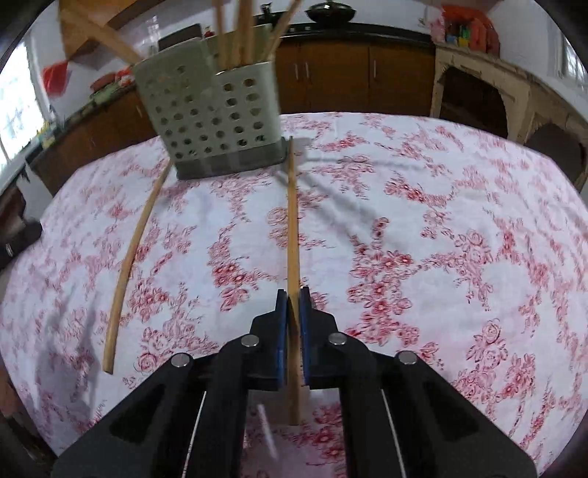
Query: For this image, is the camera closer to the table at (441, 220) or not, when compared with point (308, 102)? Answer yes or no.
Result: Yes
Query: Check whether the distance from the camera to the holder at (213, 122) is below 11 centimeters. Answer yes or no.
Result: No
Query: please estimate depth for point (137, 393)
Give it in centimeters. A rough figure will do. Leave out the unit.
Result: 5
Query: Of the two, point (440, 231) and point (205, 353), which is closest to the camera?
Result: point (205, 353)
